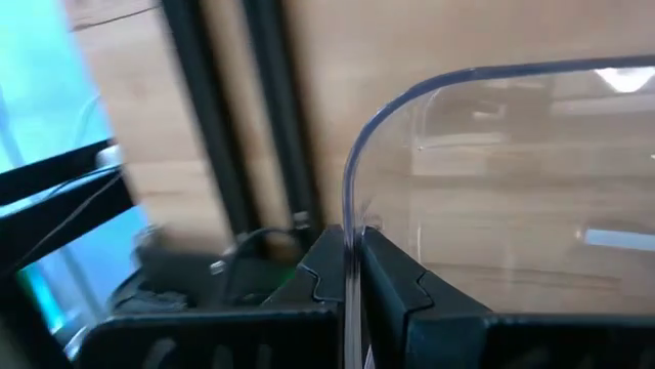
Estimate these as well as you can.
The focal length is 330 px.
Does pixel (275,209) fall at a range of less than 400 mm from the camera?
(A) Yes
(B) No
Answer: A
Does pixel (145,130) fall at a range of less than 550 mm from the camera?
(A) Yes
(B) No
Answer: A
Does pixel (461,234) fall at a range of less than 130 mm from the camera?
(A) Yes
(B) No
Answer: B
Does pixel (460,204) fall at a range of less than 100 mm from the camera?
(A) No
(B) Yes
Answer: A
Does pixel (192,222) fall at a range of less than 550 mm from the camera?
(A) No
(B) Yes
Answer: B
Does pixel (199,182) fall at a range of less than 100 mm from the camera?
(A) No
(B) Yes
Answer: A
